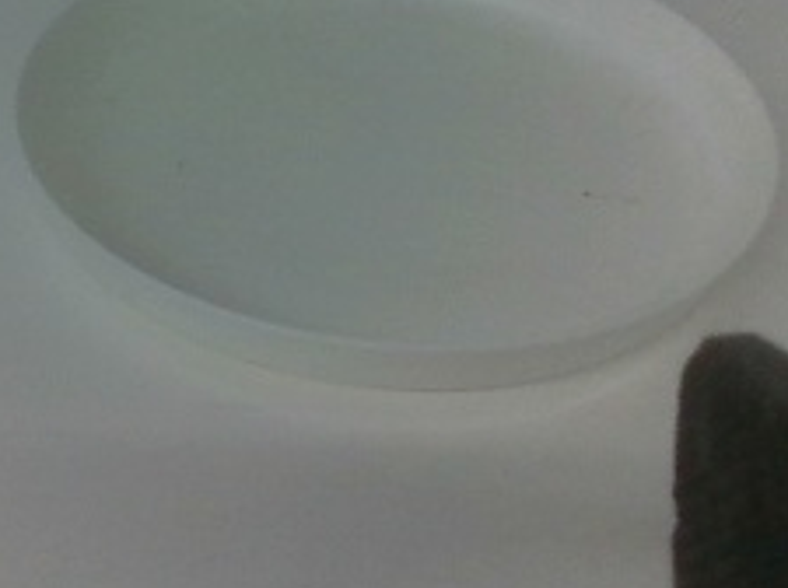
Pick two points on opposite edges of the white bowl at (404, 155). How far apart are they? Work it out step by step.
Actual span ≈ 18.0 cm
Edge pixels: (29, 157), (775, 157)
Span in pixels = 775 - 29 = 746 px
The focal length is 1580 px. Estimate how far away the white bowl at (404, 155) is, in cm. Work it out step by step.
Distance = focal length * actual span / span in pixels = 1580 * 18.0 / 746 = 38.1 cm
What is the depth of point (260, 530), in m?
0.30
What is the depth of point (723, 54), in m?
0.41
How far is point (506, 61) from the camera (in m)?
0.44
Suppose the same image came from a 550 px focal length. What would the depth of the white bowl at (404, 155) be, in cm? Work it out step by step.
Distance = focal length * actual span / span in pixels = 550 * 18.0 / 746 = 13.3 cm
